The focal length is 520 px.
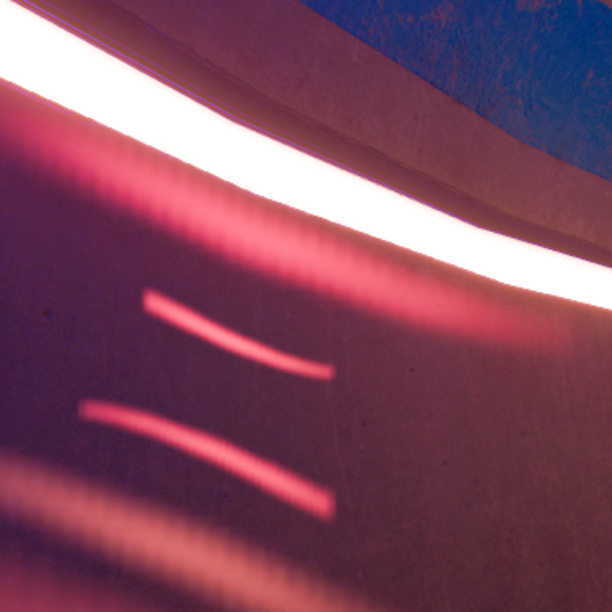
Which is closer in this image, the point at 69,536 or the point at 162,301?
the point at 69,536

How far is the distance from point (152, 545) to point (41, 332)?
1.43 m

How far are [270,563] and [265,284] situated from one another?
2205mm

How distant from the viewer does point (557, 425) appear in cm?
669

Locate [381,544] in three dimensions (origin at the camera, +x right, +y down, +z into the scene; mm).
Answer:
(609, 1976, 4195)

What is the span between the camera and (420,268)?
5.93 meters

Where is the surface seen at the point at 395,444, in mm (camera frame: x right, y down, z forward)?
(787, 1278, 4759)

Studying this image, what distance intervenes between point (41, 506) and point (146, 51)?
11.5 ft

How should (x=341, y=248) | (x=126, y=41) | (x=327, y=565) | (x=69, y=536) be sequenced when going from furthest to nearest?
(x=341, y=248) > (x=126, y=41) > (x=327, y=565) > (x=69, y=536)

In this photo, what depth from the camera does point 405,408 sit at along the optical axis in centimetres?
503

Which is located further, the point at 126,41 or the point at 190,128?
the point at 190,128

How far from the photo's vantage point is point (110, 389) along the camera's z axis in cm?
304

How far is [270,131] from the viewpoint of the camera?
210 inches

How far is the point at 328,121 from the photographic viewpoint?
5268mm

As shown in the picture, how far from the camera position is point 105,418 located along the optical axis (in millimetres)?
2942

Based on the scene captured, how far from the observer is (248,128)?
529cm

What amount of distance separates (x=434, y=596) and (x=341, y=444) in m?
1.57

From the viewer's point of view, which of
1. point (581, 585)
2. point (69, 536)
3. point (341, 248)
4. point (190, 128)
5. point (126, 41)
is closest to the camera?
point (69, 536)

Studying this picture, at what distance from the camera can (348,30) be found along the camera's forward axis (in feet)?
17.7

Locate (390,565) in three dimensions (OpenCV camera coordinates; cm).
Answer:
(69, 215, 418)

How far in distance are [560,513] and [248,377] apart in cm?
433

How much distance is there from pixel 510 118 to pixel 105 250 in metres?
5.43

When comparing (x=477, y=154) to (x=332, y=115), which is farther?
(x=477, y=154)
